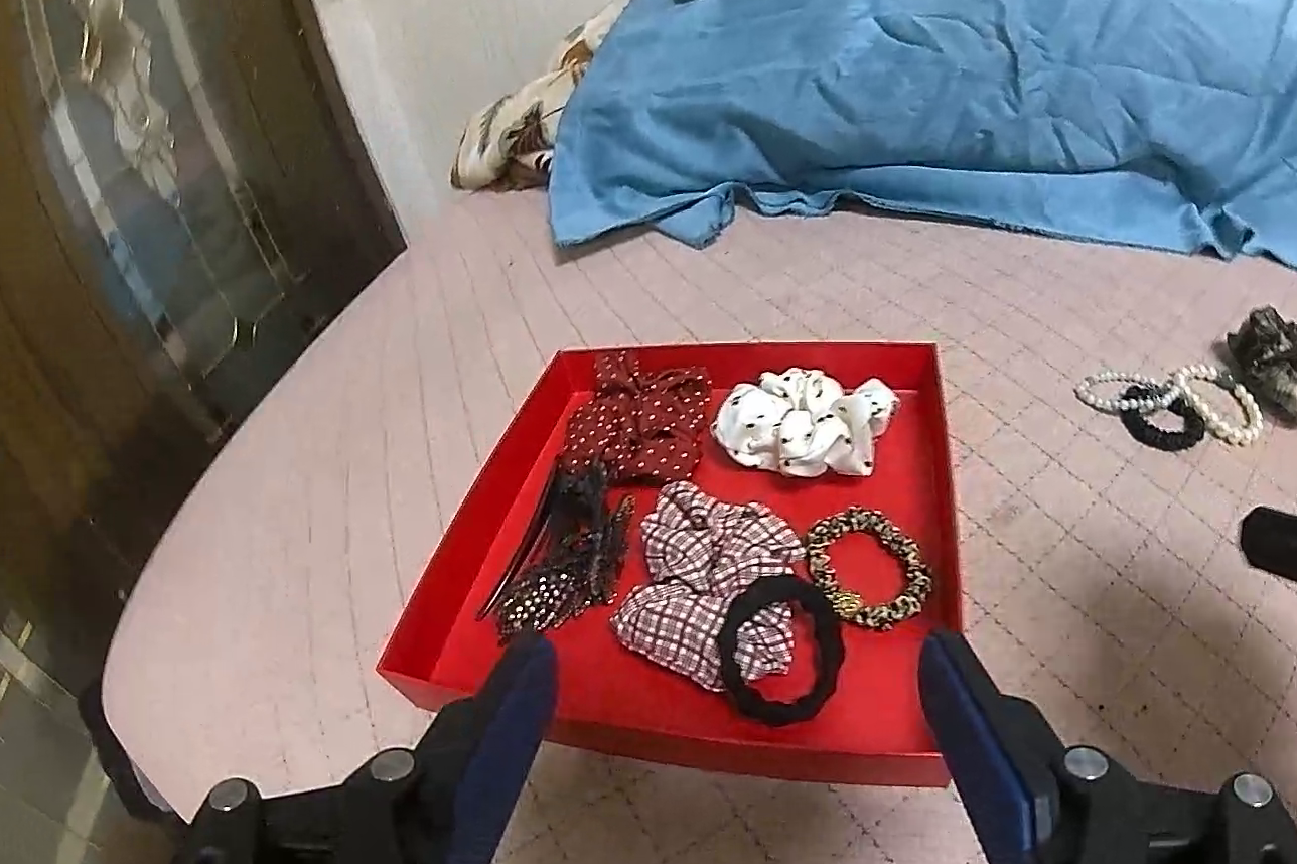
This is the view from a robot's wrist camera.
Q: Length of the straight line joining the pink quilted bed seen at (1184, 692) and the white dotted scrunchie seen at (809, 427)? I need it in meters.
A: 0.211 meters
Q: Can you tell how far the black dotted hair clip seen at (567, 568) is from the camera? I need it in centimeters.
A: 25.6 centimeters
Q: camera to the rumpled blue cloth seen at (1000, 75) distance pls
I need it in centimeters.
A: 44.5 centimeters
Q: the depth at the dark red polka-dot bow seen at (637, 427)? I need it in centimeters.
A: 32.7 centimeters
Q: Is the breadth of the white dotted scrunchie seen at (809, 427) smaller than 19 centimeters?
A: Yes
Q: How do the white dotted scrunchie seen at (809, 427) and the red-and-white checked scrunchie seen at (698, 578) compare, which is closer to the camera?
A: The red-and-white checked scrunchie
